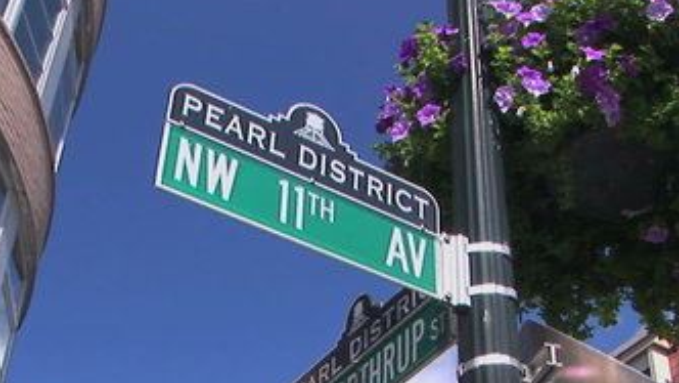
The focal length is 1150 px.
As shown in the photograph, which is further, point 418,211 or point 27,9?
point 27,9

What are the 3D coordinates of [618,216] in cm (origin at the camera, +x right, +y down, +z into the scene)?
(126, 11, 510)

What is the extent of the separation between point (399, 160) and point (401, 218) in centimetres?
107

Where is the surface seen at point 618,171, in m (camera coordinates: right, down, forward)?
(1.21, -0.09, 4.91)

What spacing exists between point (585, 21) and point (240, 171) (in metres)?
1.72

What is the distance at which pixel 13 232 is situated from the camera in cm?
1205

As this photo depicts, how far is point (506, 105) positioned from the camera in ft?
15.8

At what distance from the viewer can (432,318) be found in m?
4.39

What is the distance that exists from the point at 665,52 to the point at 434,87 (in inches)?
41.6

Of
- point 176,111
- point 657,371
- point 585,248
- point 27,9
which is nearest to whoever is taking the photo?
point 176,111

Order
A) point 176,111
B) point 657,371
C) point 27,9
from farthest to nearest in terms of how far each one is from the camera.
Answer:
point 657,371
point 27,9
point 176,111

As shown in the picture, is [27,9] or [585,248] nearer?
[585,248]

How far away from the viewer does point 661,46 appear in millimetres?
4952

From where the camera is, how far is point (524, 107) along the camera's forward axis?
478 cm

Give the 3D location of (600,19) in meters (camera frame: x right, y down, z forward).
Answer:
(1.14, -0.75, 4.97)

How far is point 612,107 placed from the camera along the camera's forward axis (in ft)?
15.4

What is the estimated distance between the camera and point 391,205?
455 cm

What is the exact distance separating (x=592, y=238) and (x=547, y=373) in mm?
1405

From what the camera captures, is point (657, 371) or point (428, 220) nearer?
point (428, 220)

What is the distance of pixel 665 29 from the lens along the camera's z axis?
494 cm

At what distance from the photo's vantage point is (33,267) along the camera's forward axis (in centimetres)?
1297

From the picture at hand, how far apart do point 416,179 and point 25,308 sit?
8.80 m

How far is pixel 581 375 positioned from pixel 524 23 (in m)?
1.79
